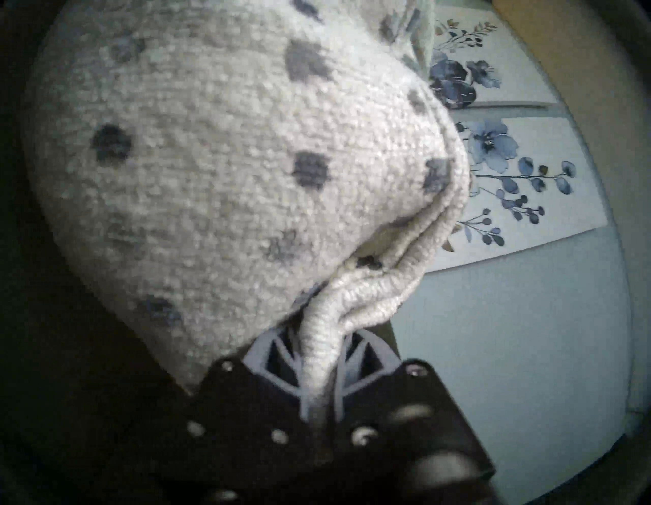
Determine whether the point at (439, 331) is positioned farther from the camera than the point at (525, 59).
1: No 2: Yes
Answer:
1
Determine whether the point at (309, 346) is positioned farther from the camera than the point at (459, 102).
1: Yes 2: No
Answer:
2
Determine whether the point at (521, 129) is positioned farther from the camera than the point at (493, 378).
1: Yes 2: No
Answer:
1
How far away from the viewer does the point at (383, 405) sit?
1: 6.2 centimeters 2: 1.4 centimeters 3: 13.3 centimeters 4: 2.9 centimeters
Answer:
1
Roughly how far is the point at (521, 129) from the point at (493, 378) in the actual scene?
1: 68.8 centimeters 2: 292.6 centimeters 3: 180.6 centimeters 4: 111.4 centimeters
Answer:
4
